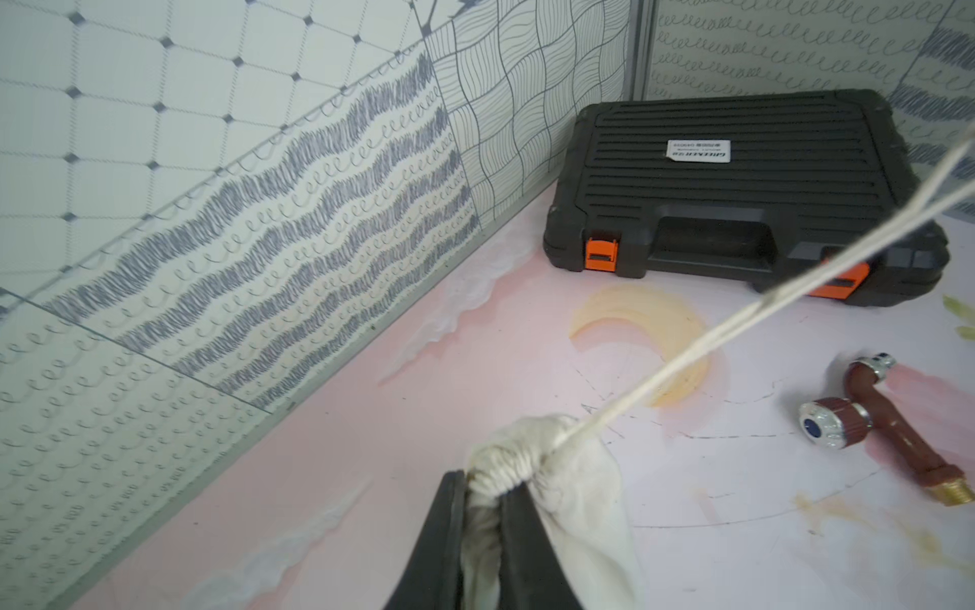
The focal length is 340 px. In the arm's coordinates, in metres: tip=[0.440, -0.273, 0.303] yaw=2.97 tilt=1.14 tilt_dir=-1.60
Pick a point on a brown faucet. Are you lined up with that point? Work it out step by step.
Brown faucet: at (838, 422)
Where the gripper would land if it went straight down: (481, 490)
Offset right in the image ≈ 0.233 m
Offset up in the image ≈ 0.078 m
Image right, in the arm's axes = (cos(yaw), sin(yaw)) = (cos(2.97), sin(2.97)) = (-0.985, 0.171)
Image up, in the arm's axes = (-sin(yaw), cos(yaw)) = (-0.171, -0.985)
Move = offset right × image right + offset up × image up = 0.233 × (-0.985, 0.171) + 0.078 × (-0.171, -0.985) = (-0.243, -0.037) m
New position = tip + move = (0.440, -0.273) + (-0.243, -0.037) = (0.197, -0.310) m
Length of the move = √((-0.243)² + (-0.037)²) = 0.246 m
Lined up (within 0.02 m)? 0.246 ≥ 0.02, so no
